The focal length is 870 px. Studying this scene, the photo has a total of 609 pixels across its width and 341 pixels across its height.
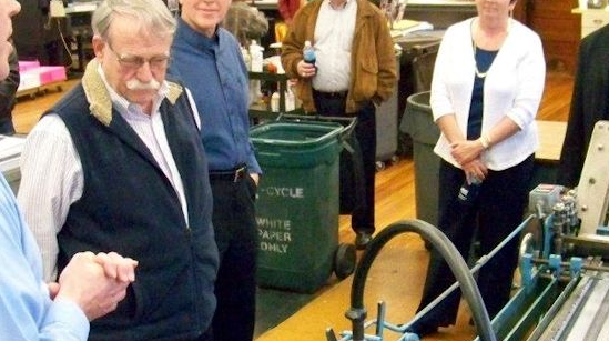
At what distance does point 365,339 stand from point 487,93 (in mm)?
1817

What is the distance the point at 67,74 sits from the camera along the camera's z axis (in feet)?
34.4

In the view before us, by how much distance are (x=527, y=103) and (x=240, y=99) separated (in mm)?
1163

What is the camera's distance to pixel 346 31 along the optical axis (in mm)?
4465

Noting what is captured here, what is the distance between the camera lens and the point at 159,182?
1922mm

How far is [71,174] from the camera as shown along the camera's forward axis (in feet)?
6.07

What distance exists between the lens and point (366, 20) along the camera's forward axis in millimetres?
4456

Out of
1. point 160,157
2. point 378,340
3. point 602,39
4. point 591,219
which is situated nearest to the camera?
point 378,340

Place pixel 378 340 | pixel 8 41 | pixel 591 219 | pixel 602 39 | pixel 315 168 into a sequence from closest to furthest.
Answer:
1. pixel 8 41
2. pixel 378 340
3. pixel 591 219
4. pixel 602 39
5. pixel 315 168

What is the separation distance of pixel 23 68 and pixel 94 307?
8.52m

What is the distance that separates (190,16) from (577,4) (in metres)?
7.21

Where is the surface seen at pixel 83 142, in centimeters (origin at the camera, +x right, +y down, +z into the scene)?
(-48, -6, 186)

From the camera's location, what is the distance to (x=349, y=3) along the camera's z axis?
453 centimetres

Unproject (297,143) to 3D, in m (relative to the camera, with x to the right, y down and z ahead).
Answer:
(-0.03, -0.12, 3.87)

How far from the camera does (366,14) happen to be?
4.47m

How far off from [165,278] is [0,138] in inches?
42.0

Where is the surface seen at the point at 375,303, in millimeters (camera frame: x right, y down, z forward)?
(320, 602, 3958)

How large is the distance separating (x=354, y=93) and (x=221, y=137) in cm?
184

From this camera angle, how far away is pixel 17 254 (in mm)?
1021

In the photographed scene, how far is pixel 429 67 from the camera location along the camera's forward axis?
251 inches

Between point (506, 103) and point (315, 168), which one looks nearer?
point (506, 103)

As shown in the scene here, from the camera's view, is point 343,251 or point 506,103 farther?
point 343,251
